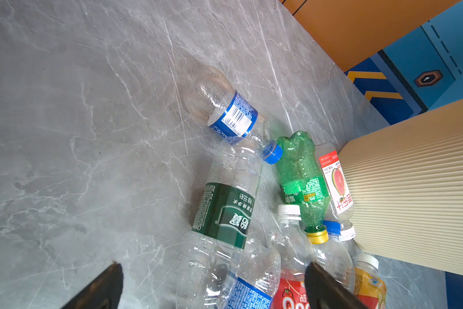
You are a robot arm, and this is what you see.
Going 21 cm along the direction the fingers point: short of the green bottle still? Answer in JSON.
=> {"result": false}
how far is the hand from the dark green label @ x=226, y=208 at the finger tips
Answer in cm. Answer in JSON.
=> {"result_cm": 10.9}
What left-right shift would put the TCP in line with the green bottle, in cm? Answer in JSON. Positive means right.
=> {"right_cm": 13.4}
